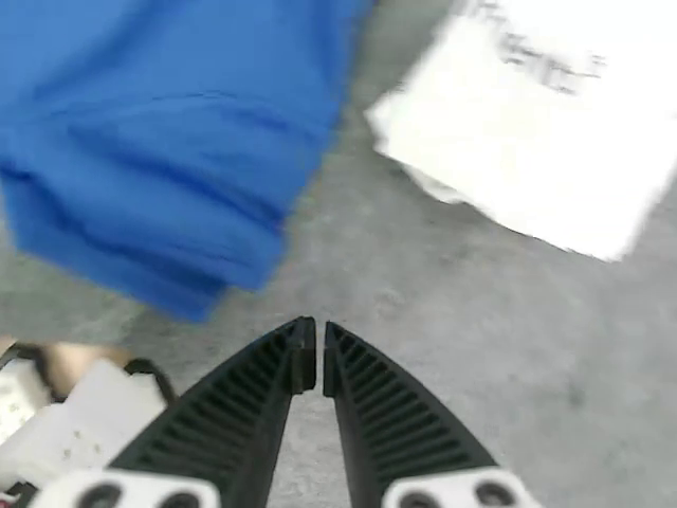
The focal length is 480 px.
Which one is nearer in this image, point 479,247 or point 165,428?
point 165,428

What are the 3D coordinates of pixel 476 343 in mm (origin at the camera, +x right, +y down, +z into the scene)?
(77, 53, 286)

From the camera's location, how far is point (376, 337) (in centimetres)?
27.0

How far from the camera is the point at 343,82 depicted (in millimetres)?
229

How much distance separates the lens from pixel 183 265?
232 millimetres

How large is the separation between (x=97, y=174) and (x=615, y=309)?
0.302 m

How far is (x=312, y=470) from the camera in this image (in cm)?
28.4

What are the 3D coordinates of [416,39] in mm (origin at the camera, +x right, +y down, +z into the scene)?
(32, -103, 230)

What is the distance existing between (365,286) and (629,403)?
8.24 inches

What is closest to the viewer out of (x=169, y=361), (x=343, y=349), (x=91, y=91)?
(x=343, y=349)

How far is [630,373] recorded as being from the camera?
0.317 metres

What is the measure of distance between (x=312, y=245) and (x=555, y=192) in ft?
0.411

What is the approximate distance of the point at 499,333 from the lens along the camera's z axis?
0.288 m

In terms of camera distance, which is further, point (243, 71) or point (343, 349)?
point (243, 71)

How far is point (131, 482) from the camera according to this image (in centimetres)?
7.1

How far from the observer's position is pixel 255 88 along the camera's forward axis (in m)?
0.223

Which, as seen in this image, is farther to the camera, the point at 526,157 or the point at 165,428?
the point at 526,157

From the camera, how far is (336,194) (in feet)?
0.801

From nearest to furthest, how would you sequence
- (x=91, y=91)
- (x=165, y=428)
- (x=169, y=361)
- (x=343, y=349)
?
(x=165, y=428)
(x=343, y=349)
(x=91, y=91)
(x=169, y=361)

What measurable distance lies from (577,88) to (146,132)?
20.4 centimetres

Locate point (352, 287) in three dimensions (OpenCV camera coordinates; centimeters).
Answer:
(0.2, 1.8, 26.0)

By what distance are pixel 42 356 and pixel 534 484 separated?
1.014ft

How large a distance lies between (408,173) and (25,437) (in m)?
0.194
